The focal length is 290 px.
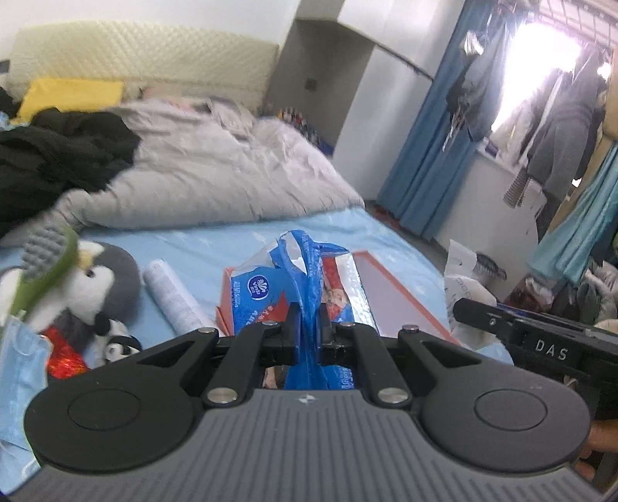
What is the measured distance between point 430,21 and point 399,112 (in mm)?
820

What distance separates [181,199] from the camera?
1.969ft

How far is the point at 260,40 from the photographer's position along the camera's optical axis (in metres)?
1.570

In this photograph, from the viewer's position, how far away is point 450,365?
77 millimetres

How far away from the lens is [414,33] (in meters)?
1.559

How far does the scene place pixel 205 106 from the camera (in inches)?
48.78

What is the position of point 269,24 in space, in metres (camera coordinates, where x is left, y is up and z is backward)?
(0.268, 1.492, -1.550)

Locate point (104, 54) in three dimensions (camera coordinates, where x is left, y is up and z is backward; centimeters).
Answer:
(118.8, 109.9, -108.5)

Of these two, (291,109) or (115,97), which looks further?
(291,109)

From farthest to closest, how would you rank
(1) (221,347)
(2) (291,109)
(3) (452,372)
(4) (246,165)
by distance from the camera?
(2) (291,109), (4) (246,165), (1) (221,347), (3) (452,372)

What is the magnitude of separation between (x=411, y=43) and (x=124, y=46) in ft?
6.190

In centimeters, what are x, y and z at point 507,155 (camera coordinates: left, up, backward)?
(-109.3, 48.0, -126.7)

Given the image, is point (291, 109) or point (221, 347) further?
point (291, 109)

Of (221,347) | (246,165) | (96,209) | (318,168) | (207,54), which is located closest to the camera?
(221,347)

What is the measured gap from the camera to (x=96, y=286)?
1.081 feet

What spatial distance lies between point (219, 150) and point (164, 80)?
105.5 cm

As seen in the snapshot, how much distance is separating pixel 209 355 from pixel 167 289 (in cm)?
40.2

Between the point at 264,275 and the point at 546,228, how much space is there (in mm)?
1359

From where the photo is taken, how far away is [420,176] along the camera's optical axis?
7.432 ft

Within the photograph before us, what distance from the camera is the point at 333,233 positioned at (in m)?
0.849

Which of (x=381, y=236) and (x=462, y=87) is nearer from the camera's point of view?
(x=381, y=236)

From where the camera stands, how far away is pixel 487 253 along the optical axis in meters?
2.009

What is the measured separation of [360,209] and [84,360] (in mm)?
992
